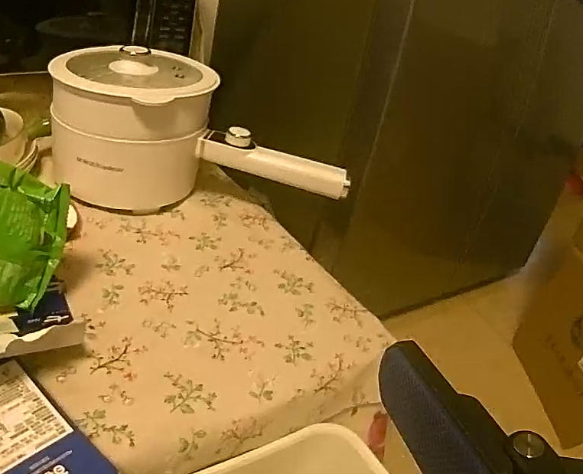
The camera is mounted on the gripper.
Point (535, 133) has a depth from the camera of 92.8cm.
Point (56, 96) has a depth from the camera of 53.0cm.
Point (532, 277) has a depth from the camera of 138.5cm.
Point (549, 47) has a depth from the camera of 79.2cm.
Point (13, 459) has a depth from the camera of 27.4cm.
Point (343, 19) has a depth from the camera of 67.9cm.
